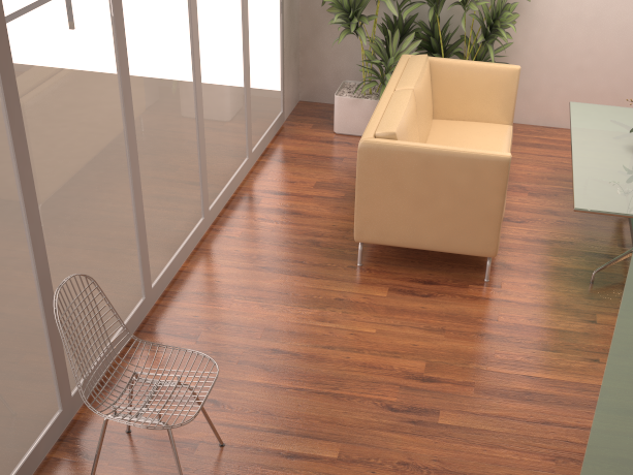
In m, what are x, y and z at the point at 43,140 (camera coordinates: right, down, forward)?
(-1.08, -0.37, 3.79)

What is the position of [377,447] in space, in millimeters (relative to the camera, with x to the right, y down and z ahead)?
(275, 955, 4076)

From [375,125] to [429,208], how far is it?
1.92 feet

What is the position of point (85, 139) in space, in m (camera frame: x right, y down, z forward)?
(-1.00, -0.41, 4.15)

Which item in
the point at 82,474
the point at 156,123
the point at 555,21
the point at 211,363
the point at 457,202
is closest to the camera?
the point at 82,474

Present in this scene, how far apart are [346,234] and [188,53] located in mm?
1489

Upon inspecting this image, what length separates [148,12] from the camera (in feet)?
15.6

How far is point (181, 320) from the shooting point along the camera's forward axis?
5.03 meters

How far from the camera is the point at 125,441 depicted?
410 cm

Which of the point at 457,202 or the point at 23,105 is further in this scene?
the point at 457,202

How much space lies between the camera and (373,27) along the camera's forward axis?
7.54 m

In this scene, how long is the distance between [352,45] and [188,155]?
292cm

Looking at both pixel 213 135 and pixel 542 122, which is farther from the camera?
pixel 542 122

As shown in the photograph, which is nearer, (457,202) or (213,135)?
(457,202)

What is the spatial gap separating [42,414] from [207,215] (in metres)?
2.24

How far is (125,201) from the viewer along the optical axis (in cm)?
465

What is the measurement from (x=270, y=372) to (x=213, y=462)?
73 cm

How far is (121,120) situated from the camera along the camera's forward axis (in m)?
4.52

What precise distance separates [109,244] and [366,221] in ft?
5.30

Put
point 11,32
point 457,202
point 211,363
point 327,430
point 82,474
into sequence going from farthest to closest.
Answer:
point 457,202 > point 211,363 > point 327,430 > point 82,474 > point 11,32

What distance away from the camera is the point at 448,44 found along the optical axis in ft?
24.7

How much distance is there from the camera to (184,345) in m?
4.81

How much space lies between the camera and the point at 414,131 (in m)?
5.73
